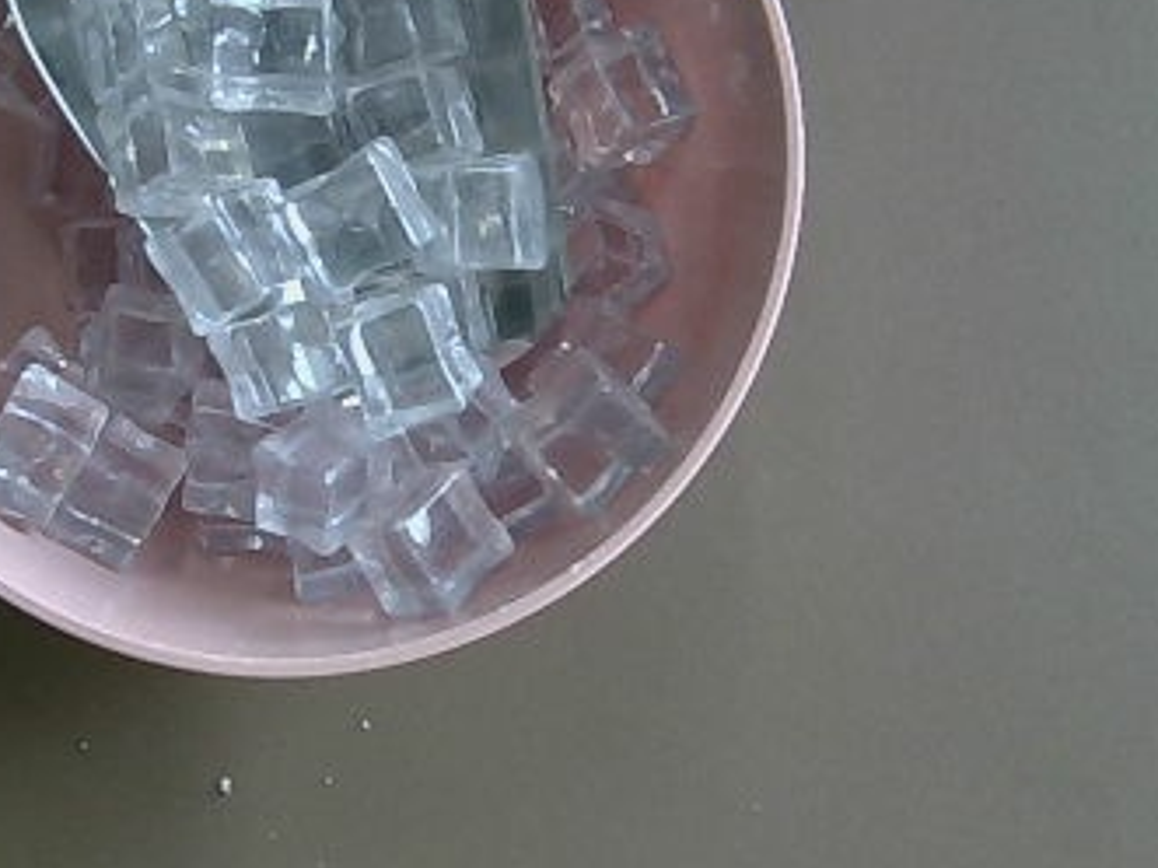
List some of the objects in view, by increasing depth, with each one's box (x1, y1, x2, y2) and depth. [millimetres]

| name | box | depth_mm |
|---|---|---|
| clear ice cube | [416, 150, 553, 270] | 314 |
| clear ice cube | [343, 284, 486, 438] | 315 |
| clear ice cube | [283, 136, 437, 298] | 316 |
| clear ice cube | [206, 301, 350, 420] | 317 |
| clear ice cube | [147, 178, 304, 332] | 318 |
| clear ice cube | [350, 466, 514, 620] | 318 |
| clear ice cube | [252, 402, 388, 556] | 321 |
| clear ice cube | [518, 346, 672, 514] | 324 |
| clear ice cube | [42, 413, 185, 570] | 340 |
| clear ice cube | [549, 28, 696, 172] | 351 |

